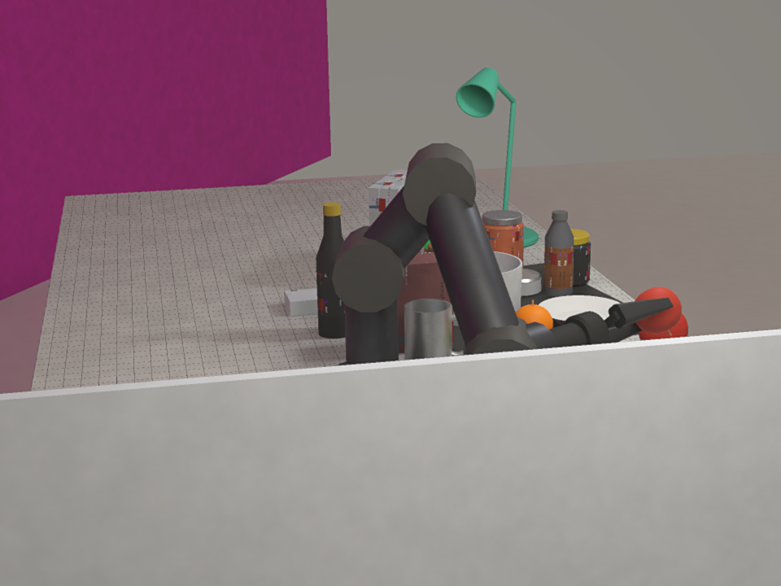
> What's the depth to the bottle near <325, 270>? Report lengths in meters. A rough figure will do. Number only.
2.2
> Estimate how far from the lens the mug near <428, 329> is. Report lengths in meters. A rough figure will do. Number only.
2.1
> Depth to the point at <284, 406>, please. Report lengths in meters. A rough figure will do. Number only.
1.5
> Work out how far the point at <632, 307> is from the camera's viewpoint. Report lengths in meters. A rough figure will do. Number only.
1.9
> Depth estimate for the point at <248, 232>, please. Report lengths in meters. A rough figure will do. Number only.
3.0
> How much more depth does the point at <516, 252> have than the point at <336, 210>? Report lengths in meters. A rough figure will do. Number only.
0.4
